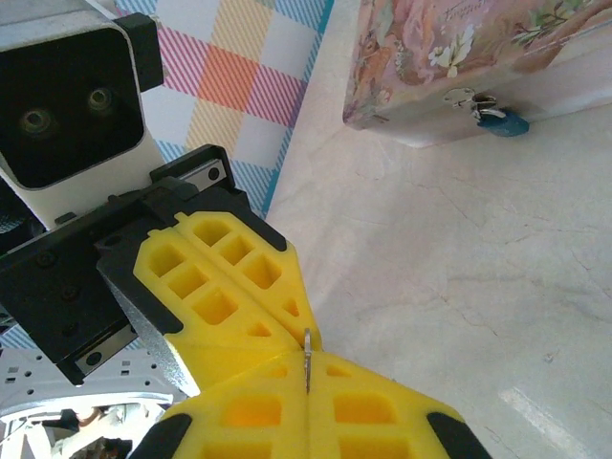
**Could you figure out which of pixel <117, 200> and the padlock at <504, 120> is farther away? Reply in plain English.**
The padlock at <504, 120> is further.

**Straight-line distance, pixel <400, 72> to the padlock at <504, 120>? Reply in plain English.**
Best guess: 8.4cm.

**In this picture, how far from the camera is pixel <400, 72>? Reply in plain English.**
Maybe 28.4cm.

